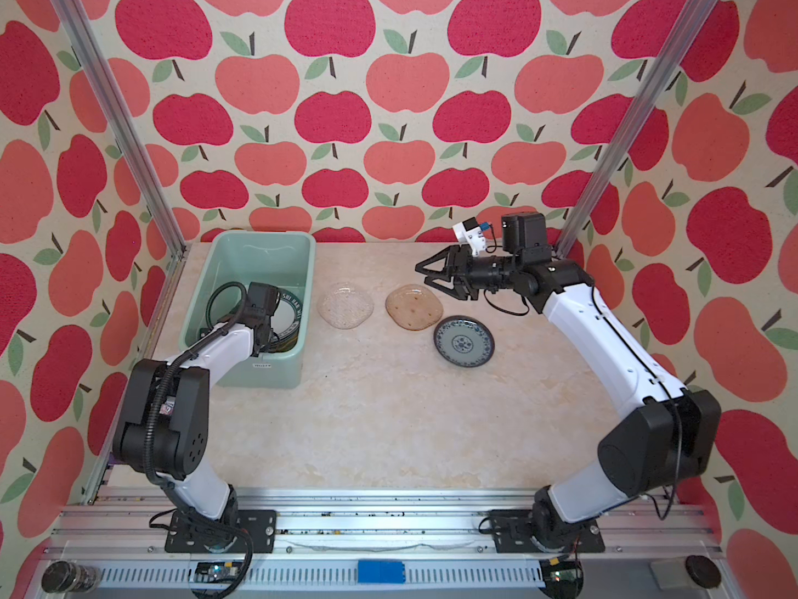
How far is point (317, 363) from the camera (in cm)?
98.4
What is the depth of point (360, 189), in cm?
112.3
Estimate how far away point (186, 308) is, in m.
0.86
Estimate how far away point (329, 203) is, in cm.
117.2
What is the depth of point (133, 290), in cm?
103.3
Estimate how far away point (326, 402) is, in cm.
92.2
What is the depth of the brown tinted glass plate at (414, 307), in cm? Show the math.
Physical size ~ 14.0 cm
Opposite edges: (396, 289), (433, 325)
Size in the image = sqrt((433 - 396)**2 + (325 - 289)**2) = 52 px
Focal length ~ 400 px
Depth = focal length * physical size / size in the image = 400 * 14.0 / 52 = 107.7 cm
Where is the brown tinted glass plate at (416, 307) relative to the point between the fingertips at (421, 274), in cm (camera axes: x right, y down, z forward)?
4.5, 8.3, 32.4
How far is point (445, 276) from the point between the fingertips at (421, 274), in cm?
8.4
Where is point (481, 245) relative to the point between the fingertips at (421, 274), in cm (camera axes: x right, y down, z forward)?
10.4, -5.3, -3.2
